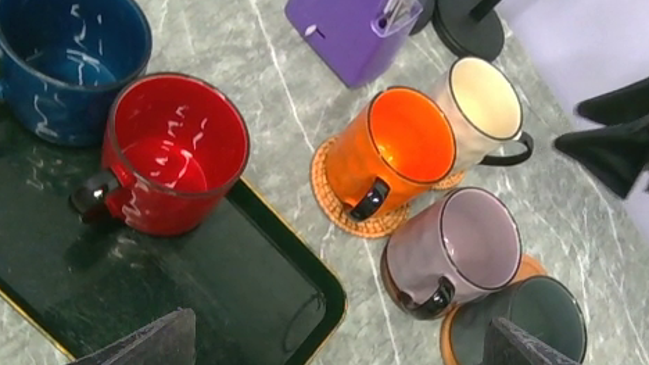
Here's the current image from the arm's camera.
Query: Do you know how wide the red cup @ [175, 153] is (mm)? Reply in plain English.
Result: The width of the red cup @ [175, 153] is 81 millimetres.
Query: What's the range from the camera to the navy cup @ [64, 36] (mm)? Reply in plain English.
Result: The navy cup @ [64, 36] appears at a camera distance of 382 millimetres.
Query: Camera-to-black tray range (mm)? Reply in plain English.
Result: The black tray lies at roughly 412 millimetres from the camera.
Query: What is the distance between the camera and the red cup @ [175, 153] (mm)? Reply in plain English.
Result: The camera is separated from the red cup @ [175, 153] by 415 millimetres.
